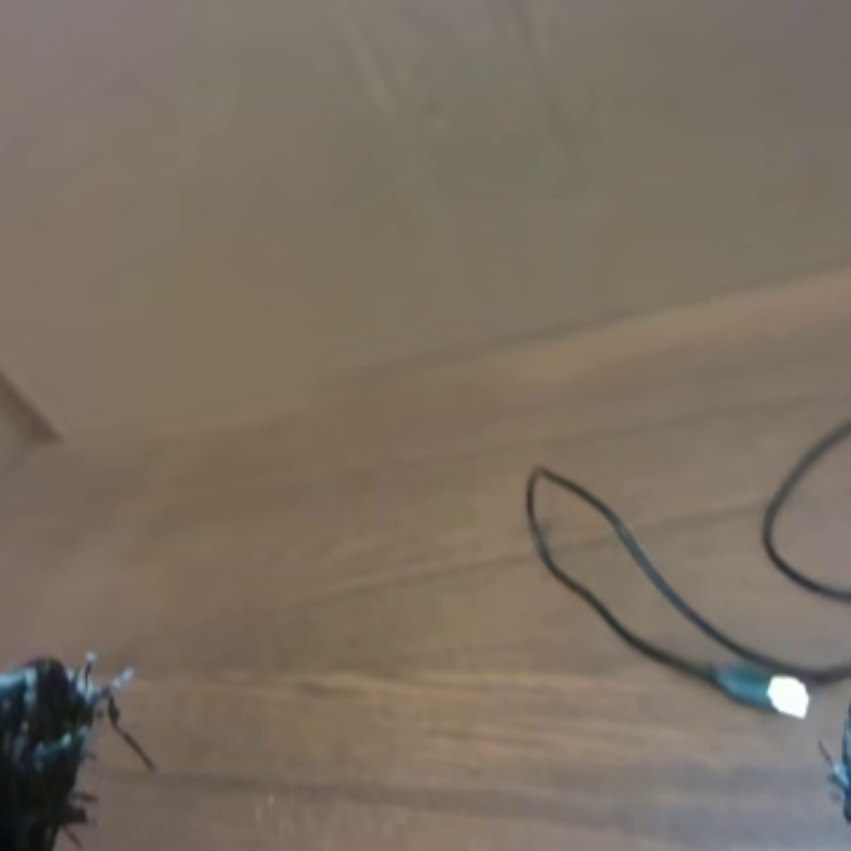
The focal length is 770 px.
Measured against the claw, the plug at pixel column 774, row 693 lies right.
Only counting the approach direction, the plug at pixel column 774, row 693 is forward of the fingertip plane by 0.22 m.
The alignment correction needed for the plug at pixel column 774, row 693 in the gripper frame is 0.15 m right and 0.21 m down.
